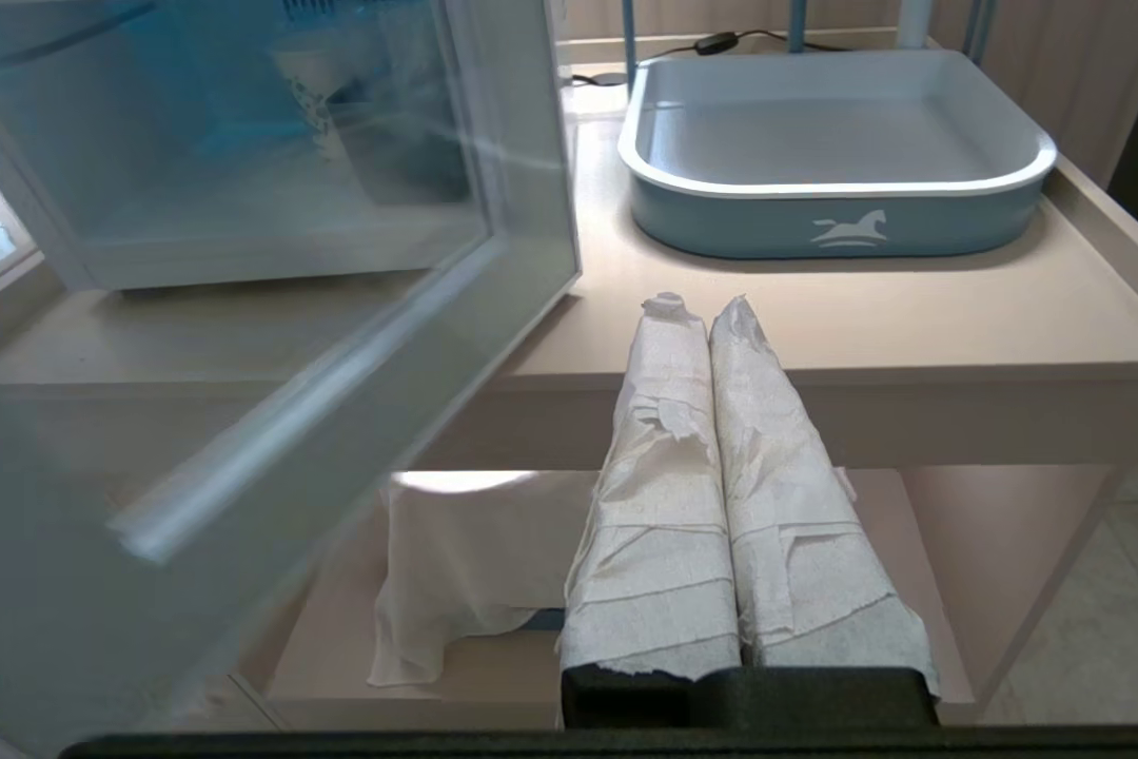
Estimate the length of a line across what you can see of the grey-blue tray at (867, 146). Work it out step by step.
Actual size ≈ 34.3 cm
Edges: (620, 151), (1054, 143)
Size in pixels = √((1054 - 620)² + (151 - 143)²) = 434 px
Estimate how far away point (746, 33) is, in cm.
94.0
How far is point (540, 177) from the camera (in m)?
0.438
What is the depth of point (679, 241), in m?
0.546
